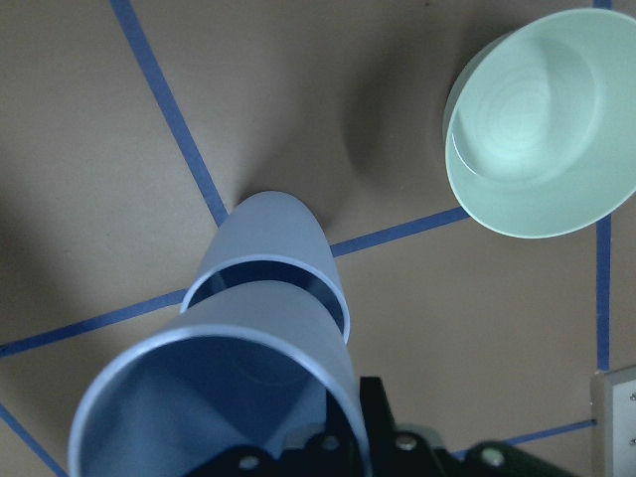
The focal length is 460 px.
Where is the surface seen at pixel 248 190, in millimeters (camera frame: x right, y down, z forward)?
(-44, -30, 288)

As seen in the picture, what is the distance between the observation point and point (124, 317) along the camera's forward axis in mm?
329

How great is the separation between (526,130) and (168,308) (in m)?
0.26

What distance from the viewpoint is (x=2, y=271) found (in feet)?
1.01

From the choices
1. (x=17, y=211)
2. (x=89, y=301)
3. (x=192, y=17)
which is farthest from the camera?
(x=89, y=301)

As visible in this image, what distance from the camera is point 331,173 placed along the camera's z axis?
11.23 inches

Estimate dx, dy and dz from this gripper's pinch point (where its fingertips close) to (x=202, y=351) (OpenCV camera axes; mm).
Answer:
(-65, -7, 47)

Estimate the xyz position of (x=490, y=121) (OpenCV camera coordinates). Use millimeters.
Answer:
(101, -69, 273)

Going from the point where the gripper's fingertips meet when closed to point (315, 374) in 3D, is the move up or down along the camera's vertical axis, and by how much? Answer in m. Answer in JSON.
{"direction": "up", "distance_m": 0.021}

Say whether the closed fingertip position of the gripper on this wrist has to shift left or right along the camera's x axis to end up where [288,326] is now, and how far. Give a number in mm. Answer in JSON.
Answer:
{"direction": "left", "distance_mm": 21}

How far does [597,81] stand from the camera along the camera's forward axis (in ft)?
0.85

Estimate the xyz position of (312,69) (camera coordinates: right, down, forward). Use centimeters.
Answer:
(-0.4, -9.4, 25.6)

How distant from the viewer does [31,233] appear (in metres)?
0.29

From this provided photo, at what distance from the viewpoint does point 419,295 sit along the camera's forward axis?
1.089 feet

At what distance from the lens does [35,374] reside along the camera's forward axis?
350 millimetres

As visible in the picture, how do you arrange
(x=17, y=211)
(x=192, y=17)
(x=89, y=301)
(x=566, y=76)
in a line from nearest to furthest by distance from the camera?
(x=192, y=17), (x=566, y=76), (x=17, y=211), (x=89, y=301)

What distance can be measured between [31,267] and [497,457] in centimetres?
31.0

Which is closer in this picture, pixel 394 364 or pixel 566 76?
pixel 566 76

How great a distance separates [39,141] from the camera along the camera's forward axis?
268mm

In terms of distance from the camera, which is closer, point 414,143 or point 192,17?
point 192,17

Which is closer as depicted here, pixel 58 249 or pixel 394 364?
pixel 58 249

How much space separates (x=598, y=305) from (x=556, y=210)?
0.12 metres

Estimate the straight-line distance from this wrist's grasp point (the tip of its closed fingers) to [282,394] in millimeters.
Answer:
67

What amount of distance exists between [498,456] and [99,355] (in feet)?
1.04

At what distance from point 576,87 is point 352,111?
0.425ft

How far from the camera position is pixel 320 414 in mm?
193

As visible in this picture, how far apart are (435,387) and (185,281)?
216 millimetres
